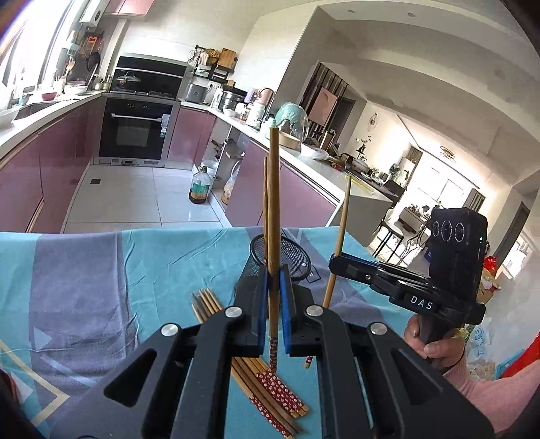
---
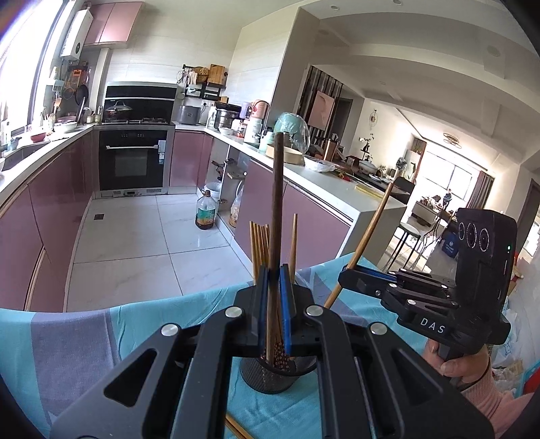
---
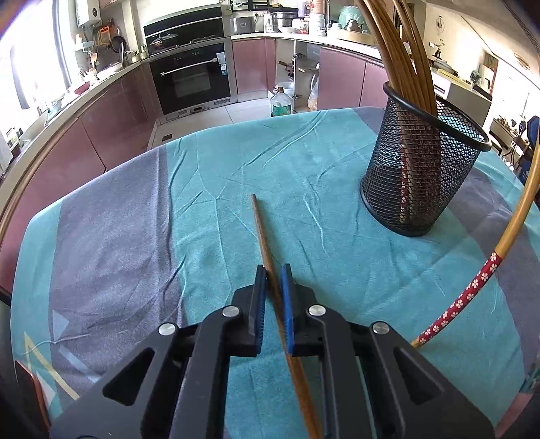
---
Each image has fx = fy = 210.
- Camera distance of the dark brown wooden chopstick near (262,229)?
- I'd estimate 0.15 m.
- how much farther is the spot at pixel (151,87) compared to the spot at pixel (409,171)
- by 1.37 m
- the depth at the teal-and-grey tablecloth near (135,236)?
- The depth is 0.15 m.
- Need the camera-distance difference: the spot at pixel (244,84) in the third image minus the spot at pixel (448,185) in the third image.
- 1.77 m more distance.
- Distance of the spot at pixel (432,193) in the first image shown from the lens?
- Roughly 4.65 m from the viewpoint.
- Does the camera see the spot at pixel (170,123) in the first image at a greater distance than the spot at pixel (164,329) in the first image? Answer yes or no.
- Yes.
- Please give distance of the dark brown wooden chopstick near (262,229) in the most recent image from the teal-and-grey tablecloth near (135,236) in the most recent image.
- About 0.11 m, straight-line.
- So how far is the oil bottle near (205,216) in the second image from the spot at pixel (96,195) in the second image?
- Around 1.31 m, point to point.
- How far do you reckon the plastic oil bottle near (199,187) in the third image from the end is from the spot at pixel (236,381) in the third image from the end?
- approx 1.73 m
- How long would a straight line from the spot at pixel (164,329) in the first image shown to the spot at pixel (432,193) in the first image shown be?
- Roughly 6.57 m in a straight line.
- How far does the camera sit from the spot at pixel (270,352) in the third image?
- Around 0.10 m.
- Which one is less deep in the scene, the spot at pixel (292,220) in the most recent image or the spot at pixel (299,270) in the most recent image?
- The spot at pixel (299,270) in the most recent image is in front.
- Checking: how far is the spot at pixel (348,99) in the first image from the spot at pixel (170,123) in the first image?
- Roughly 3.55 m in a straight line.
